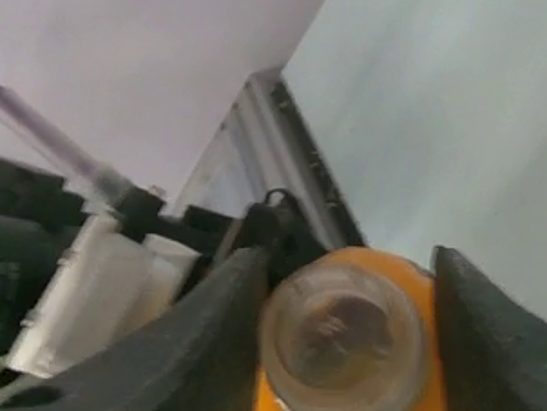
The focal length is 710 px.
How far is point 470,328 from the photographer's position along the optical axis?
9.8 cm

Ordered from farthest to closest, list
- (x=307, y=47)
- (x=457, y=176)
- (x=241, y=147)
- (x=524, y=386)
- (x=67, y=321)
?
(x=241, y=147), (x=307, y=47), (x=457, y=176), (x=67, y=321), (x=524, y=386)

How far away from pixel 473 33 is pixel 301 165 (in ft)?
0.712

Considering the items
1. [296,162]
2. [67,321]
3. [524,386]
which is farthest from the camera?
[296,162]

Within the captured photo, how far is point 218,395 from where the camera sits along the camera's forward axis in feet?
0.314

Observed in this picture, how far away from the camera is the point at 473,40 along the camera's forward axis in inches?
19.51

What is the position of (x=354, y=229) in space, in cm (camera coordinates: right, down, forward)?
(6.5, 1.9, 56.5)

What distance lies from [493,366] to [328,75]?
1.956 ft

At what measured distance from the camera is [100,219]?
21.6cm

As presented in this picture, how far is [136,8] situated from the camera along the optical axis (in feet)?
2.417

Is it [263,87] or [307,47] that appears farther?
[263,87]

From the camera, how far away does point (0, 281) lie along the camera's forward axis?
26.9cm

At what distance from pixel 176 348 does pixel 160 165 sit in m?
0.785

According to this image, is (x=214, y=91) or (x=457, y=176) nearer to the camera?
(x=457, y=176)

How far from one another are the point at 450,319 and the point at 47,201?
279 mm

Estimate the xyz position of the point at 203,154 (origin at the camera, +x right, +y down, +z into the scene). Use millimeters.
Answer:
(-81, -61, 865)

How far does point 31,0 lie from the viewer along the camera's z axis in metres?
0.712

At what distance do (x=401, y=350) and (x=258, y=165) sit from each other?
0.601m

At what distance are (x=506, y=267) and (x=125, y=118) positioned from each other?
1.704 feet

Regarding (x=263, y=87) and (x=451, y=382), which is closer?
(x=451, y=382)

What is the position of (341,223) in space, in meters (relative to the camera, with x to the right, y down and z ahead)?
(0.057, 0.015, 0.580)

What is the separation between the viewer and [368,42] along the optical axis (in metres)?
0.619

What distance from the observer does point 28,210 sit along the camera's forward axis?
0.351 m
